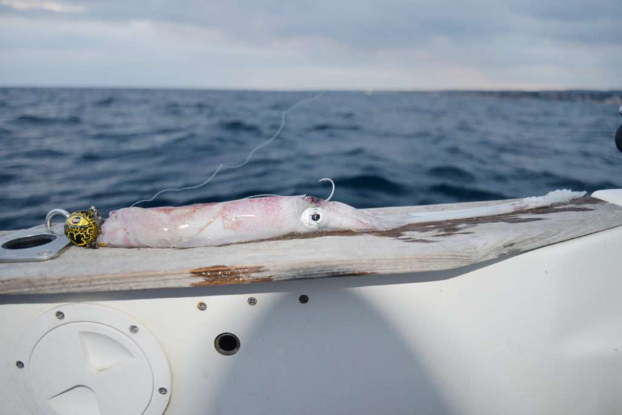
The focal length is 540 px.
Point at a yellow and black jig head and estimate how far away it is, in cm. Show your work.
Position in the image: (79, 226)
Endpoints: (46, 216), (99, 231)
Size in the image = sqrt((99 - 46)**2 + (231 - 216)**2) = 55 px
Actual size ~ 5.9 cm
Distance from the camera = focal length * actual size / size in the image = 540 * 5.9 / 55 = 57.9 cm
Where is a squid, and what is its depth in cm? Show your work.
Position in the image: (273, 221)
Endpoints: (101, 232), (582, 195)
Size in the image = sqrt((582 - 101)**2 + (232 - 195)**2) = 482 px
Actual size ~ 52.8 cm
Distance from the camera = focal length * actual size / size in the image = 540 * 52.8 / 482 = 59.2 cm
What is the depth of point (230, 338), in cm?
53.1
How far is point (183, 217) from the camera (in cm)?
58.2
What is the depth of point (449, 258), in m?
0.48
